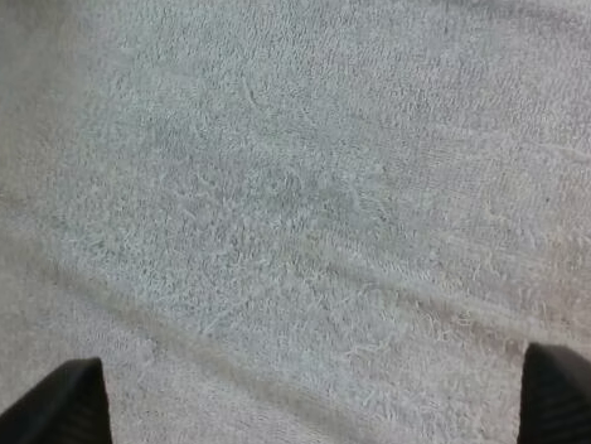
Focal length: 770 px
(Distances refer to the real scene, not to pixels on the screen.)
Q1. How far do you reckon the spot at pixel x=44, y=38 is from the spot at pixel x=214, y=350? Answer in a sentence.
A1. Between the spot at pixel x=44, y=38 and the spot at pixel x=214, y=350, the distance is 0.233 m.

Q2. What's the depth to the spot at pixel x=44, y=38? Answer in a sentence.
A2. Seen from the camera, the spot at pixel x=44, y=38 lies at a depth of 0.489 m.

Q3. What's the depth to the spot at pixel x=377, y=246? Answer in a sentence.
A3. The distance from the camera to the spot at pixel x=377, y=246 is 0.385 m.

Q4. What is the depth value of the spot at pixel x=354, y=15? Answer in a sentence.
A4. Relative to the camera, the spot at pixel x=354, y=15 sits at a depth of 0.412 m.

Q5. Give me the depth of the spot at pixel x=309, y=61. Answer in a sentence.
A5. The spot at pixel x=309, y=61 appears at a camera distance of 0.417 m.

